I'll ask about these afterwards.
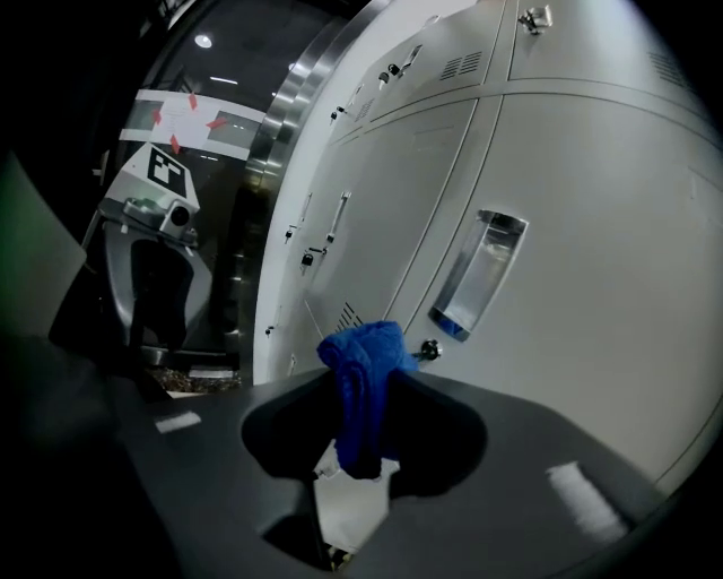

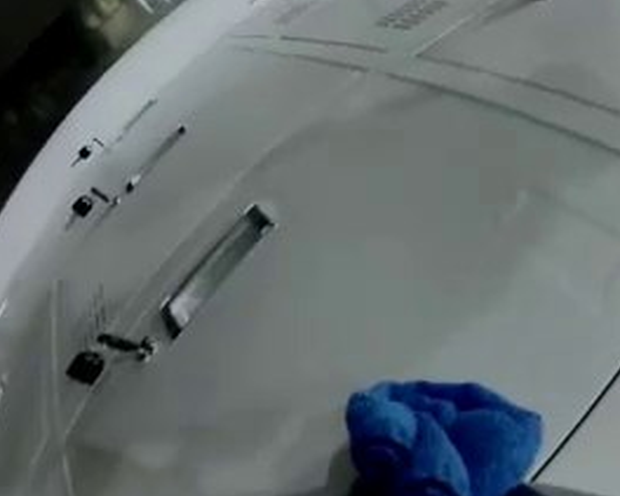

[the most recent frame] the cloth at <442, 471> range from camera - 6.8 cm.
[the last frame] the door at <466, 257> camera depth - 14.6 cm.
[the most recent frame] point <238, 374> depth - 18.8 cm.
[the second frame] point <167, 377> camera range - 22.4 cm.
